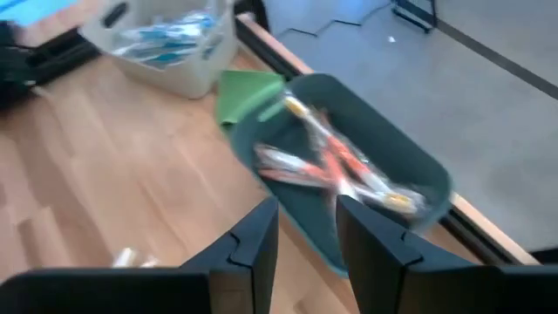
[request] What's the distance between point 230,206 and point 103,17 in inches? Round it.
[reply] 14 inches
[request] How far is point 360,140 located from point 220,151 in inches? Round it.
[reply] 7 inches
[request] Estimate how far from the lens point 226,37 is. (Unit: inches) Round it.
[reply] 16 inches
